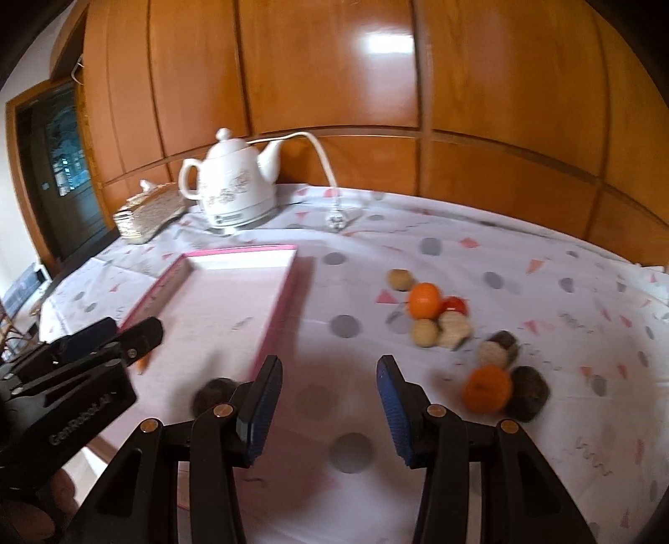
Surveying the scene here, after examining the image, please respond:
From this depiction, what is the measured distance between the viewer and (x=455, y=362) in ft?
0.680

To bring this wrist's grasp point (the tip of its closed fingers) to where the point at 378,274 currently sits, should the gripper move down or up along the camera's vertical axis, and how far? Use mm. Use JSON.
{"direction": "up", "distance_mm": 57}

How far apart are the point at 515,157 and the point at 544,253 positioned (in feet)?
0.591

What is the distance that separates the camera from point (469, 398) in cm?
16.2

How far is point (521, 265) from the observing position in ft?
0.943

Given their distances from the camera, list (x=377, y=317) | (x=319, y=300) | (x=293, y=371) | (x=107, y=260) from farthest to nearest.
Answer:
(x=107, y=260) > (x=319, y=300) > (x=377, y=317) > (x=293, y=371)

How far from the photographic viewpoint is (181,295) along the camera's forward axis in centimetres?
31.0

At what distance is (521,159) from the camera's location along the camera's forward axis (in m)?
0.319

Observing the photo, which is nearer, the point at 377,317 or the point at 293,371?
the point at 293,371

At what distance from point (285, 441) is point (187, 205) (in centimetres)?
68.2

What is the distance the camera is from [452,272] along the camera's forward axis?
12.10 inches

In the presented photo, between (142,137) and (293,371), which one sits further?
(142,137)

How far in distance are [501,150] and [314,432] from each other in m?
0.505

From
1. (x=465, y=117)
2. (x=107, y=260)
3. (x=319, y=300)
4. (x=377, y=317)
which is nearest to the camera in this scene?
(x=377, y=317)

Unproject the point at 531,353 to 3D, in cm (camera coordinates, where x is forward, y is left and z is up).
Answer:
(19.8, -20.9, -6.3)

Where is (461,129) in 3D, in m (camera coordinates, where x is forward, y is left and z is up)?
(0.341, -0.235, 0.286)

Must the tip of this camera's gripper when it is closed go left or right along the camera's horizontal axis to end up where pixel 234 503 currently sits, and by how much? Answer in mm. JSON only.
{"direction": "left", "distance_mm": 24}

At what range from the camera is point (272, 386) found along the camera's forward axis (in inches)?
3.75

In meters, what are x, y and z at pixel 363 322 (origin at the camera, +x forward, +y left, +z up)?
(0.251, -0.035, -0.030)

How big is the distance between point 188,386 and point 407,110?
1.687 ft

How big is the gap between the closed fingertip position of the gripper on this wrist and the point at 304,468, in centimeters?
8.8

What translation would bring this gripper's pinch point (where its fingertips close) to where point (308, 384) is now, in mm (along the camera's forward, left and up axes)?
(71, 17, -39)

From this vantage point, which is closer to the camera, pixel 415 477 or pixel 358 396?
pixel 415 477

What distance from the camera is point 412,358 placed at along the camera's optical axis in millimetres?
215

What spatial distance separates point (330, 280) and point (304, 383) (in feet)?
0.454

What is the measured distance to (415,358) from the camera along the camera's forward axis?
215mm

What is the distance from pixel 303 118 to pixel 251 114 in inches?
5.71
